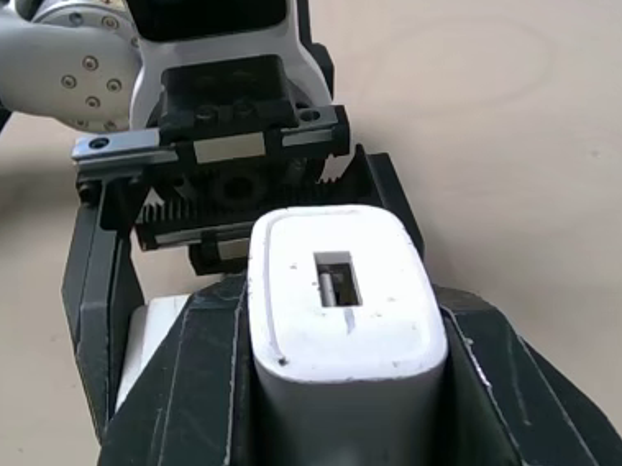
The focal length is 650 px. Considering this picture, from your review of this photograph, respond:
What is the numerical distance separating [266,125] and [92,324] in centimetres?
6.6

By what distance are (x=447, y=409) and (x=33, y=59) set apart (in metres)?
0.23

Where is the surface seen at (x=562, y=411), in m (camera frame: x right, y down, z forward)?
(0.025, 0.018, 0.066)

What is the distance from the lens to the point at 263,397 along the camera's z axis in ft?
0.23

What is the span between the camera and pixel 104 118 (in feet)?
0.89

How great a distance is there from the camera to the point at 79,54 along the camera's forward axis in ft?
0.82

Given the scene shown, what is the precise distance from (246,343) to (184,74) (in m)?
0.11

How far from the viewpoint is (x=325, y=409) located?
7.0cm

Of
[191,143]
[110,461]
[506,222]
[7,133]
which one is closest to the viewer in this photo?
[110,461]

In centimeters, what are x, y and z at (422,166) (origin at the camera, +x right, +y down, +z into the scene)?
(4.5, -2.7, 26.9)

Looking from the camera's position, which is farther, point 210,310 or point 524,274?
point 524,274

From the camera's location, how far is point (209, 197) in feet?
0.60

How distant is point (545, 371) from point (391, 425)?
1.8 cm

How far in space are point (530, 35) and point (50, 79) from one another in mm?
262

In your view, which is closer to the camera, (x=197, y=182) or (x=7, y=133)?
(x=197, y=182)

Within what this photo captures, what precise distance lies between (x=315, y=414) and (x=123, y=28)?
21.7cm

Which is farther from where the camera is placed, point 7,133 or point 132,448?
point 7,133

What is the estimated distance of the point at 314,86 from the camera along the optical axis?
0.595 feet

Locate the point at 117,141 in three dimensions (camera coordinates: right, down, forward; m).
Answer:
(-0.051, -0.024, 0.168)

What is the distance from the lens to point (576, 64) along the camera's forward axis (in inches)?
13.14

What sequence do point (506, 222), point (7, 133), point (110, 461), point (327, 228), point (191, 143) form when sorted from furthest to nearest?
point (7, 133) → point (506, 222) → point (191, 143) → point (327, 228) → point (110, 461)

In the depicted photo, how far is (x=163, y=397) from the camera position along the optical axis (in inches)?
2.54

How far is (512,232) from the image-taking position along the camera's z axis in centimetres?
22.5
